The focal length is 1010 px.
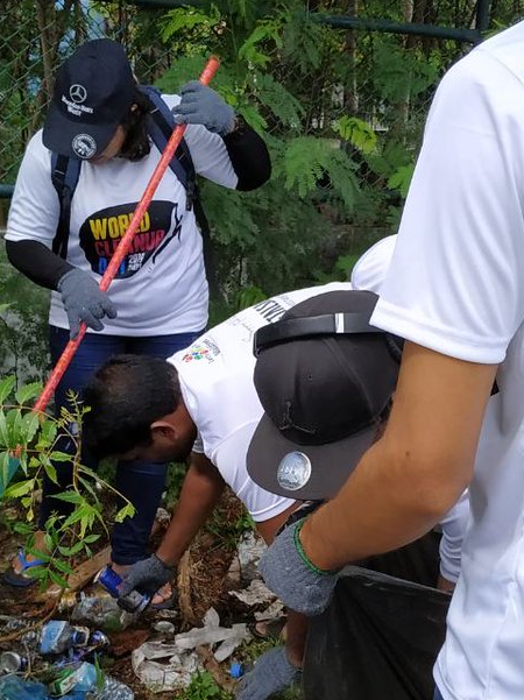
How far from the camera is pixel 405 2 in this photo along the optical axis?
15.4 ft

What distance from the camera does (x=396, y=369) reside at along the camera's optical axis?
5.55 ft

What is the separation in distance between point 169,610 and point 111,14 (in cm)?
228

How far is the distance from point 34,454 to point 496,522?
1.20 meters

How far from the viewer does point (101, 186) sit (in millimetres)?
3222

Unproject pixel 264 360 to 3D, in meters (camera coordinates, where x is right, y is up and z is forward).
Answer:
(0.01, -0.02, 1.75)

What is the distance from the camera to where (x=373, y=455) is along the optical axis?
1092 millimetres

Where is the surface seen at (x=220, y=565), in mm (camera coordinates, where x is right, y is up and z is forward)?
(-150, -785, 3637)

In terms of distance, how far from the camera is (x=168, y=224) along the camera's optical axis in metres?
3.29

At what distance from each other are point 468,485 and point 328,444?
0.59 metres

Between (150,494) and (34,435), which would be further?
(150,494)

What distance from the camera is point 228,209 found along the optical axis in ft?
12.6

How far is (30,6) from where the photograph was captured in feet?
13.3

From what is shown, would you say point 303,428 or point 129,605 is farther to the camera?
point 129,605

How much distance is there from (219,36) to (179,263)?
119cm

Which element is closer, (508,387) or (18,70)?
(508,387)

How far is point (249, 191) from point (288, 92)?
0.52 metres

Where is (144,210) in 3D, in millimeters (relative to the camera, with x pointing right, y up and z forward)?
(-360, 427, 3180)

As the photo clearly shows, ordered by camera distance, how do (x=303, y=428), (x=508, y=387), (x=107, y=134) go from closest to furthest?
1. (x=508, y=387)
2. (x=303, y=428)
3. (x=107, y=134)

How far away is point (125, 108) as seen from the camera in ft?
10.2

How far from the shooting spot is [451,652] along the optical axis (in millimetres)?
1157

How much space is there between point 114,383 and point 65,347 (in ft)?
2.45

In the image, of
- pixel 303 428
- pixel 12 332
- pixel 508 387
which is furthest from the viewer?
pixel 12 332
